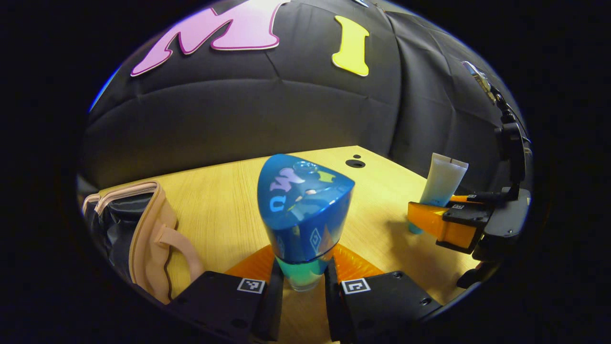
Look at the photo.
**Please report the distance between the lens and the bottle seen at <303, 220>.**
It's roughly 5.1 cm from the lens.

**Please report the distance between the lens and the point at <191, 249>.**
It's roughly 13.5 cm from the lens.

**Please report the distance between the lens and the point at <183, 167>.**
It's roughly 30.7 cm from the lens.

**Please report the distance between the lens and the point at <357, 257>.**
It's roughly 9.9 cm from the lens.

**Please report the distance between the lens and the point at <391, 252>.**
It's roughly 14.9 cm from the lens.

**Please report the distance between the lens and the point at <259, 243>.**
It's roughly 17.1 cm from the lens.

